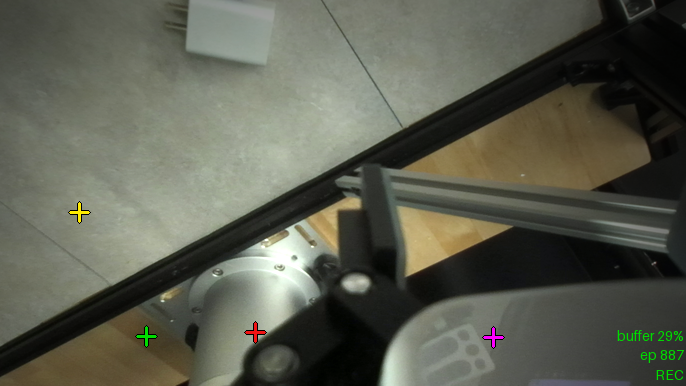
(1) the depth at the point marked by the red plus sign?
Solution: 418 mm
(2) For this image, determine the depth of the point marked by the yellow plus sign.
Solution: 429 mm
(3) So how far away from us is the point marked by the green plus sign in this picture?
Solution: 524 mm
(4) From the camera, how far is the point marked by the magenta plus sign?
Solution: 76 mm
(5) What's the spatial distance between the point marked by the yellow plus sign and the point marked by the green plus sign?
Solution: 160 mm
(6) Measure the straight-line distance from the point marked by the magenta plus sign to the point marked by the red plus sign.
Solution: 365 mm
